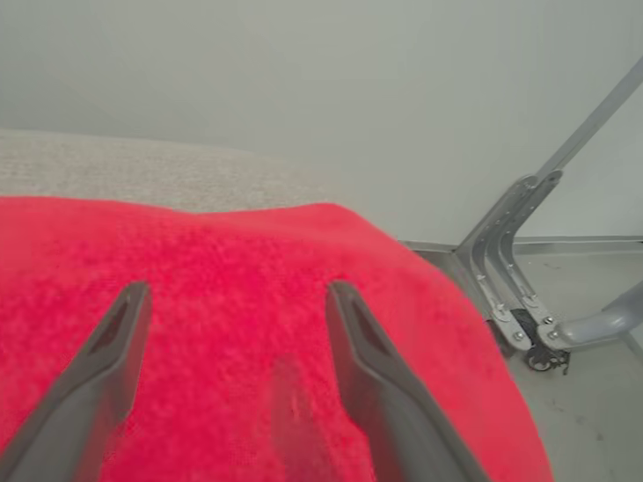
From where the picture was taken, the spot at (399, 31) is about 52 centimeters away.
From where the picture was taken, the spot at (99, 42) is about 41 centimeters away.
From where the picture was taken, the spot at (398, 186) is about 71 centimeters away.
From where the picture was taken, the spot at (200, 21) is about 43 centimeters away.
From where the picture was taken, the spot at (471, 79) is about 60 centimeters away.
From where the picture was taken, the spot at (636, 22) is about 62 centimeters away.
